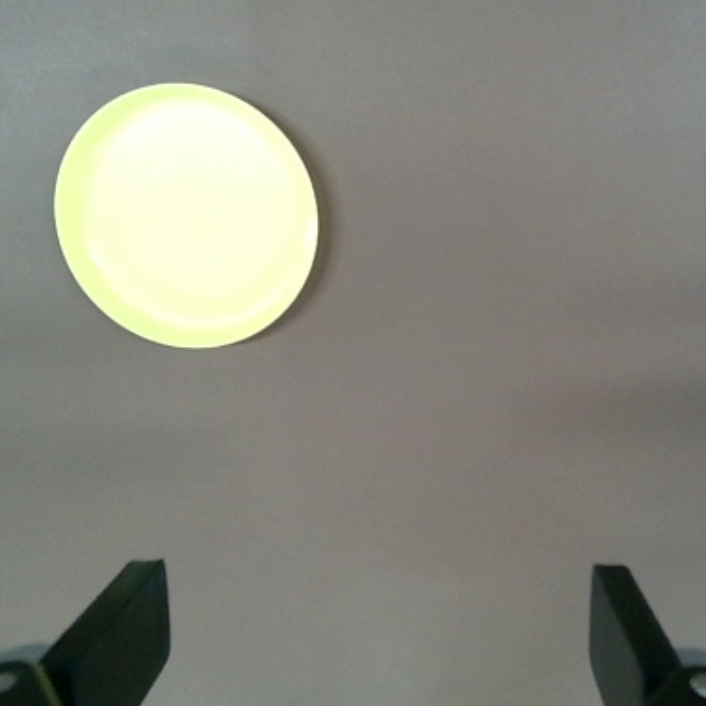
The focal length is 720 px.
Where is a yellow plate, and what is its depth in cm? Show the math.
Position in the image: (184, 197)
Endpoints: (185, 84), (185, 346)
Apparent size = 346 - 84 = 262 px
Real size ≈ 18.6 cm
Distance = focal length · real size / apparent size = 720 · 18.6 / 262 = 51.1 cm
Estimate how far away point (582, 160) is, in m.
0.510
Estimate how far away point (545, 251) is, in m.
0.524
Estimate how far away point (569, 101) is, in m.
0.501
